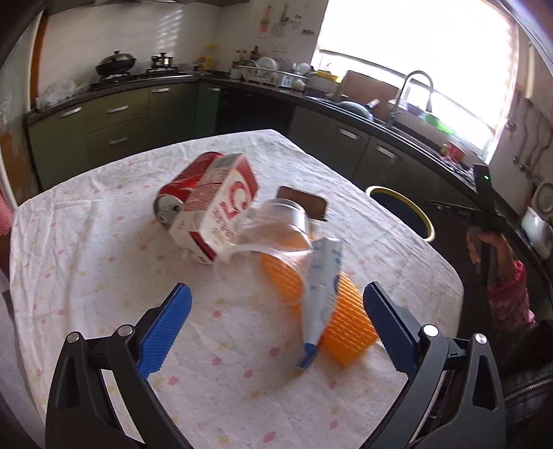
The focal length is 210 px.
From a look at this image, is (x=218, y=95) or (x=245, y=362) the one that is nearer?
(x=245, y=362)

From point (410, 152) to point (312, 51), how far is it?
45.09 inches

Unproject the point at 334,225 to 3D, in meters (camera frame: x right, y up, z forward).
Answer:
(0.088, 0.003, 0.306)

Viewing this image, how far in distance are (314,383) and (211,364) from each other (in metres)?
0.09

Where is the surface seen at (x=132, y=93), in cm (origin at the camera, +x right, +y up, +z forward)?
(-90.4, 85.5, 92.5)

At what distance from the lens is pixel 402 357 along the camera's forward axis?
2.34 inches

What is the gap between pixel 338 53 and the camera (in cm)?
111.3

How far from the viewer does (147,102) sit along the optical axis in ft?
3.42

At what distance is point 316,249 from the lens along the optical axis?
0.20m

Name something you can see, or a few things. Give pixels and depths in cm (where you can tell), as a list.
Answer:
- white-and-blue tube [321,287]: 16.5 cm
- bin [404,203]: 57.4 cm
- red soda can [188,181]: 21.0 cm
- white flowered cloth [104,258]: 17.6 cm
- brown box [304,203]
- clear plastic bottle [277,224]

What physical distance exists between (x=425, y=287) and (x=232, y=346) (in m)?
0.28

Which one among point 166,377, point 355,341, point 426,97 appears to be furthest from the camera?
point 426,97

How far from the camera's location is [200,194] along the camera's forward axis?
0.18 meters

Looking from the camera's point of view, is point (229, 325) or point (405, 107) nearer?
point (229, 325)

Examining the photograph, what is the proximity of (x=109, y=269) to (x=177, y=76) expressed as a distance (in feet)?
5.09

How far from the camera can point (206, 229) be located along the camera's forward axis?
6.50 inches

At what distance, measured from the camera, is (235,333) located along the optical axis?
163 mm

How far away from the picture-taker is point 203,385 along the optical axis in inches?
4.82
